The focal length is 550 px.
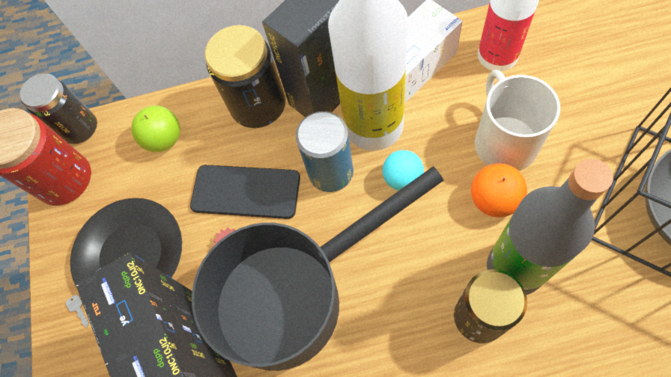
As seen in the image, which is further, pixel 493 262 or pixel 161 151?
pixel 161 151

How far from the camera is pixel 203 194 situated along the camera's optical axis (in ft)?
2.626

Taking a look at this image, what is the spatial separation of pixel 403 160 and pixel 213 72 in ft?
0.908

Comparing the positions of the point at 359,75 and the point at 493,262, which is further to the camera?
the point at 493,262

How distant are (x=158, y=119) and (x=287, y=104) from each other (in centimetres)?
19.2

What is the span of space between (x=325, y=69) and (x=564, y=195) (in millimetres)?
373

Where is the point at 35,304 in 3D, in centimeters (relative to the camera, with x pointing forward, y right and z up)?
(76.9, -41.6, -16.1)

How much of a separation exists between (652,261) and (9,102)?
2136mm

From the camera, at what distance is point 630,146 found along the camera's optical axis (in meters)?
0.770

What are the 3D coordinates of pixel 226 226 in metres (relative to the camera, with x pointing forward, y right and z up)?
(0.787, -0.155, -0.054)

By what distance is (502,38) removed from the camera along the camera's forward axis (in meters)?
0.772

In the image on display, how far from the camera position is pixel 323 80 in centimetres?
75.5

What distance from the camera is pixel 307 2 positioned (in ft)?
2.219

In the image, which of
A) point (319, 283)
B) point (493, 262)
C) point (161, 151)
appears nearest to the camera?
point (493, 262)

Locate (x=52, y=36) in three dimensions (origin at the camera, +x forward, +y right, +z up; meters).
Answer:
(2.151, -1.097, 0.591)

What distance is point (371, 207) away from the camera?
2.552ft

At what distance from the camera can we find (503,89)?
2.404 ft

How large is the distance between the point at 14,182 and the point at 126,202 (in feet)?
0.467

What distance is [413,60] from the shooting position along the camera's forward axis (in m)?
0.773

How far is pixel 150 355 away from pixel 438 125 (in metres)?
0.509

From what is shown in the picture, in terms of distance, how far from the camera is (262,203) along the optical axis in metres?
0.787

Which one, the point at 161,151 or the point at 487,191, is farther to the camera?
the point at 161,151

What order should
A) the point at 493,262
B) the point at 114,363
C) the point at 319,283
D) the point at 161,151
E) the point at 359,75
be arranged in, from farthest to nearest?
the point at 161,151, the point at 319,283, the point at 493,262, the point at 359,75, the point at 114,363
